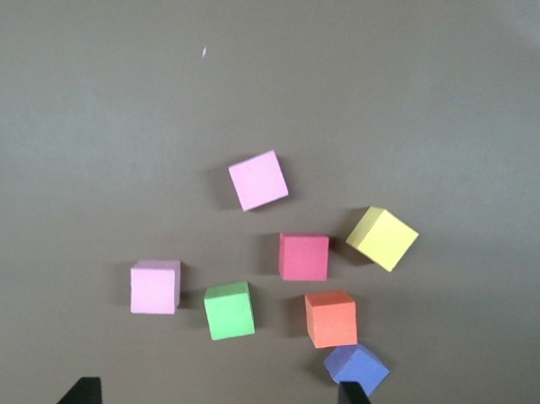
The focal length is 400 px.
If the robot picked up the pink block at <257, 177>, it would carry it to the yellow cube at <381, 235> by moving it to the right in the frame.
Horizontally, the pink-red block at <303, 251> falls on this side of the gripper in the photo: right
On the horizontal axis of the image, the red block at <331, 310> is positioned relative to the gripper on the right.
